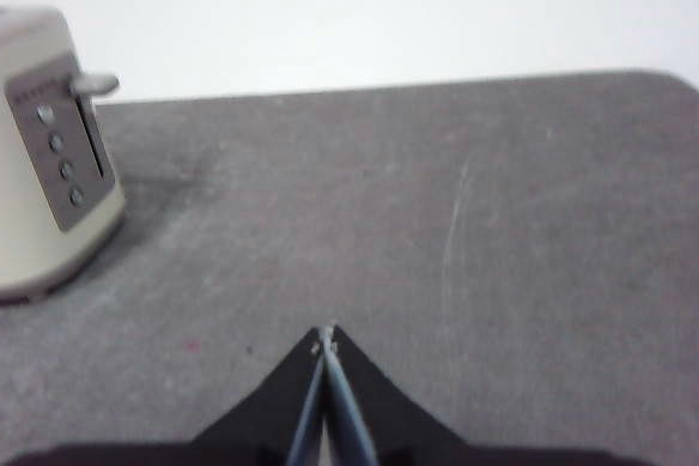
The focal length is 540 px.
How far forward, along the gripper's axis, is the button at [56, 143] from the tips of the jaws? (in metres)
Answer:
0.263 metres or so.
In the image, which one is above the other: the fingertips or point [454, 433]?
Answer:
The fingertips appear above point [454, 433] in the image.
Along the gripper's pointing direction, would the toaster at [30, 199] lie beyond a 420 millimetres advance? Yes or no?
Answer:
no
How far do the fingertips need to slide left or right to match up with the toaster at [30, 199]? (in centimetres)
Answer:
Roughly 19.2 centimetres to the left.
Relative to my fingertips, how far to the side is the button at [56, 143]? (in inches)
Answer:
Approximately 7.2 inches to the left.
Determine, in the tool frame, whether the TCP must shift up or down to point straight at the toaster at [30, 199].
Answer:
Move the gripper down.
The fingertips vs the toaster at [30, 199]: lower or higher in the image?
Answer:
In the image, the fingertips appear lower than the toaster at [30, 199].
